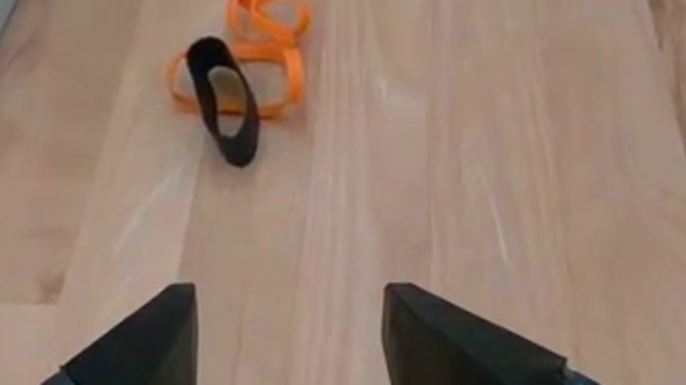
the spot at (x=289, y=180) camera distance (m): 0.276
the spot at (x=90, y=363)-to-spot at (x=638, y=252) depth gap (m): 0.182
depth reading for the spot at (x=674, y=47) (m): 0.306
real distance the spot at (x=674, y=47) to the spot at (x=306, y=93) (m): 0.152
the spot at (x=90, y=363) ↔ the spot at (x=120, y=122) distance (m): 0.241
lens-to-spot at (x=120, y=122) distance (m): 0.297
